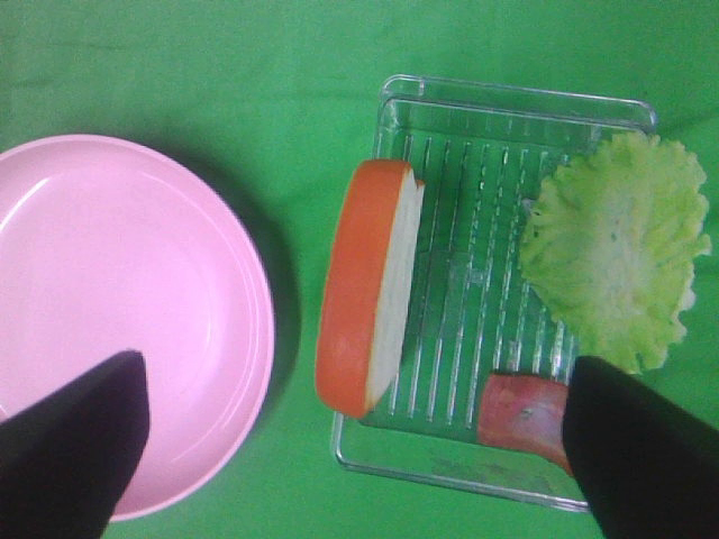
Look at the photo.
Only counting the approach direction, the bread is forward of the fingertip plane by 8 cm.
